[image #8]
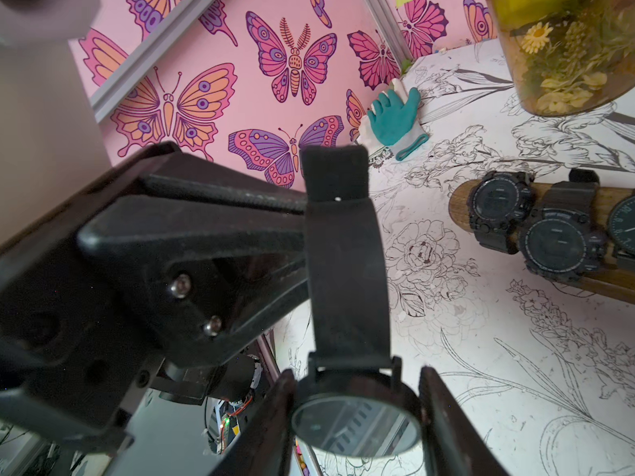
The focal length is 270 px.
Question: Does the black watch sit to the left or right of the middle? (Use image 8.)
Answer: Right.

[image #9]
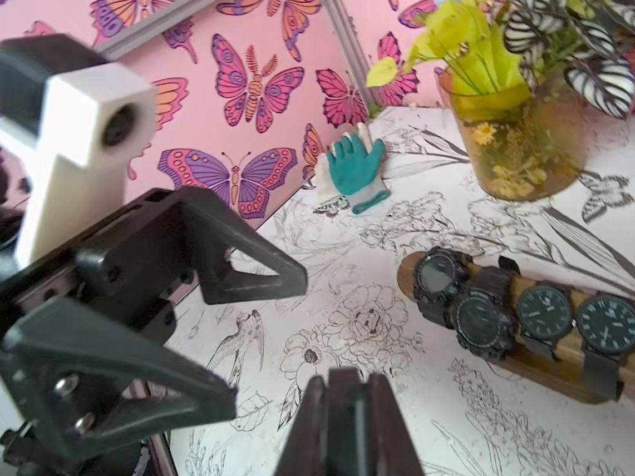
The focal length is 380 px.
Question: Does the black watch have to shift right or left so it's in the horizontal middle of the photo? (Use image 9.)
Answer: Left.

